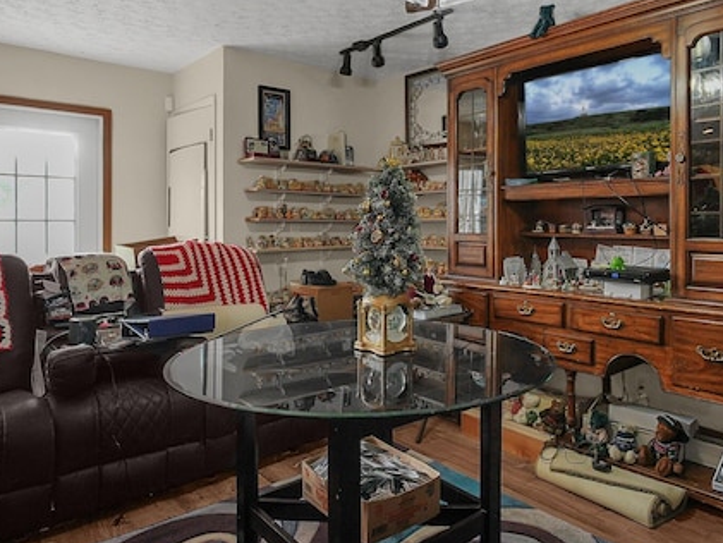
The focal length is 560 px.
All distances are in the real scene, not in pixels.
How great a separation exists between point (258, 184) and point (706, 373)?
3.15 metres

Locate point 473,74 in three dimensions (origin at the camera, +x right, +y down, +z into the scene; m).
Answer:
(0.67, -1.18, 3.25)

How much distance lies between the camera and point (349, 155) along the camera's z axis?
15.0ft

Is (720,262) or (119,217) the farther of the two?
(119,217)

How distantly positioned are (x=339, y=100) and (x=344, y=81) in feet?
0.56

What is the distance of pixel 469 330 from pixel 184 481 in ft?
4.69

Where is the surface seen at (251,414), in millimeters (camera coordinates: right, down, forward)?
(-313, 416, 1729)

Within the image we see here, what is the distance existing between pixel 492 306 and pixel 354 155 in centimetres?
213

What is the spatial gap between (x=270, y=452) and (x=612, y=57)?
2.65m

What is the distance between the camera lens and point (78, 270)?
9.73 ft

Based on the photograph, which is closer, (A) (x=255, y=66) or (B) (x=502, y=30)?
(B) (x=502, y=30)

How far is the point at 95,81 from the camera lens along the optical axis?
4488 mm

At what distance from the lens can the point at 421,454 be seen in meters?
2.98

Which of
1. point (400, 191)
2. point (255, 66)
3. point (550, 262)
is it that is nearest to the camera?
point (400, 191)

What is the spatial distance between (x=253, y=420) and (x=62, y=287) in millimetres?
1662

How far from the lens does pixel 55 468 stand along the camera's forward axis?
2308 millimetres

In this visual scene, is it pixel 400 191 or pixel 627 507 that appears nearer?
pixel 400 191

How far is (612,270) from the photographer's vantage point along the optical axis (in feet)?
8.50

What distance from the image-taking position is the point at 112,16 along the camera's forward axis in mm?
3474

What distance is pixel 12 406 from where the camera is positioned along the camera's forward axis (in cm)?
230

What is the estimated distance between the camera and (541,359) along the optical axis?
68.2 inches

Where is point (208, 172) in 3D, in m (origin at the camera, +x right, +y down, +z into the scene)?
(-1.11, -0.74, 4.29)

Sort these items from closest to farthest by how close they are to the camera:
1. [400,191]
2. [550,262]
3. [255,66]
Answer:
[400,191]
[550,262]
[255,66]
